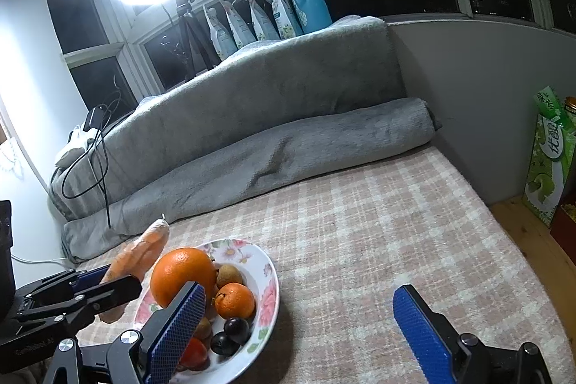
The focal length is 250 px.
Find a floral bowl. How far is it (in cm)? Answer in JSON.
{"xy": [267, 277], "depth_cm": 21.9}
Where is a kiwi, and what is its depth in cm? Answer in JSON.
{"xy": [230, 274], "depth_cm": 23.6}
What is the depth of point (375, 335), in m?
0.175
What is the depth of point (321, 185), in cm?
34.7
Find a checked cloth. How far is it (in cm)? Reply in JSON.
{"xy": [377, 253], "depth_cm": 23.5}
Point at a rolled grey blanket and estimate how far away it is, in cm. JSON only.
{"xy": [275, 155], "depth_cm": 35.8}
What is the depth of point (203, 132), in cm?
37.0
